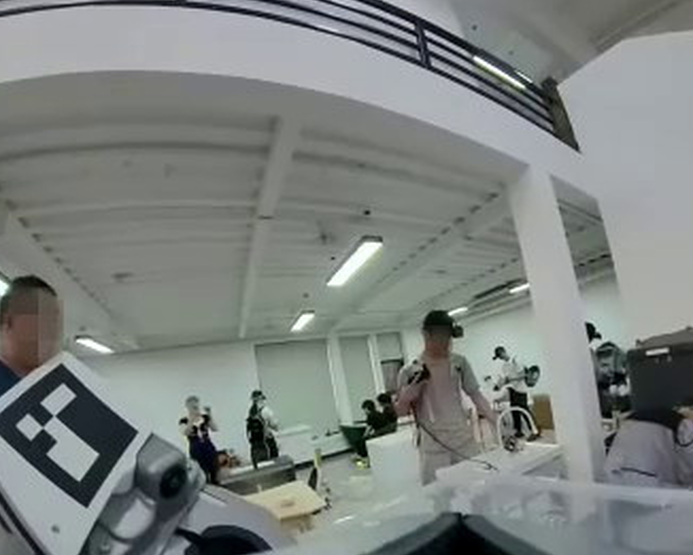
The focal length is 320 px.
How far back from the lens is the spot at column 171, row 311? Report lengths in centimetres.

468.0 centimetres.

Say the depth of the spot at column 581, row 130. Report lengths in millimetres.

That's 2491 millimetres.

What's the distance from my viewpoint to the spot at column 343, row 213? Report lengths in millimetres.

3023 millimetres from the camera.

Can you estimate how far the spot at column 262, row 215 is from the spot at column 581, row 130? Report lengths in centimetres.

I'd say 286.2 centimetres.

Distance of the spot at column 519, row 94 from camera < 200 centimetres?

Nope.

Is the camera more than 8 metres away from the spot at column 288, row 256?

Nope.

